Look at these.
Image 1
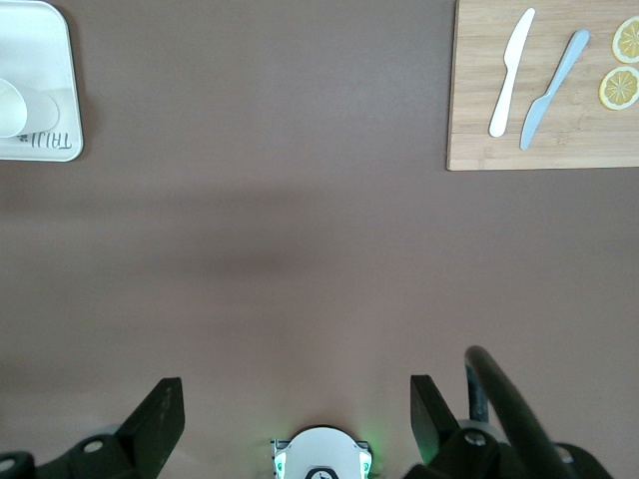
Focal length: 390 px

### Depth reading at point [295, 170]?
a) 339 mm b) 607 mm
b)

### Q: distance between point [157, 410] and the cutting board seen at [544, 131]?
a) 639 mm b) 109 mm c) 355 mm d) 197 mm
a)

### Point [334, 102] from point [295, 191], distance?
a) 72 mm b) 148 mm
b)

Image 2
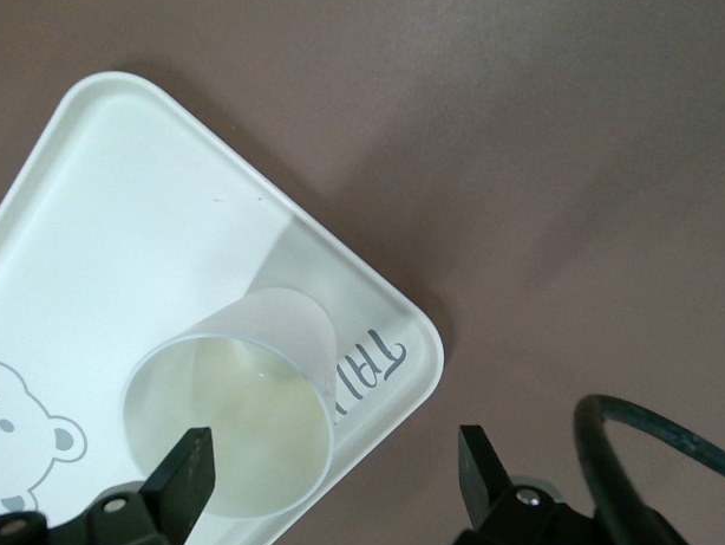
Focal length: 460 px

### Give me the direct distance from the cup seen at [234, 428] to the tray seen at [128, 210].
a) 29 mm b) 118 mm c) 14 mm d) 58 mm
b)

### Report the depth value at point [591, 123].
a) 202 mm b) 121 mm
a)

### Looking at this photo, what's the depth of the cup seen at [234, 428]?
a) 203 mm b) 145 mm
a)

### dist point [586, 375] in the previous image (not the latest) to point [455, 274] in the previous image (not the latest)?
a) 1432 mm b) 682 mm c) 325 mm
c)

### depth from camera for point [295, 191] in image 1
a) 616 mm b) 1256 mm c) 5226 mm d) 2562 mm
a)

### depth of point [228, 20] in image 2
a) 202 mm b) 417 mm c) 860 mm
a)

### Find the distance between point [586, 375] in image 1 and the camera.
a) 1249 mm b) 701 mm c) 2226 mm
b)

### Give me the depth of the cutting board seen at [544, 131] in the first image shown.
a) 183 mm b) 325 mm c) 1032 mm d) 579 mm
d)

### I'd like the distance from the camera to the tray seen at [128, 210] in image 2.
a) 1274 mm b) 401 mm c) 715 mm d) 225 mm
d)

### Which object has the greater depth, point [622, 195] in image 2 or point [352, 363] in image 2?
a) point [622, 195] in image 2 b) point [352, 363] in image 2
b)

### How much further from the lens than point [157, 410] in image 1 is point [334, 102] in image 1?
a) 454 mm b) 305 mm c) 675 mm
a)

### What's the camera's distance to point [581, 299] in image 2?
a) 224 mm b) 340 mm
a)

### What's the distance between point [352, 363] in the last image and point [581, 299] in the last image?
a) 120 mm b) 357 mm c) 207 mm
a)

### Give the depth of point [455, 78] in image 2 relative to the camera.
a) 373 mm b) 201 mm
b)

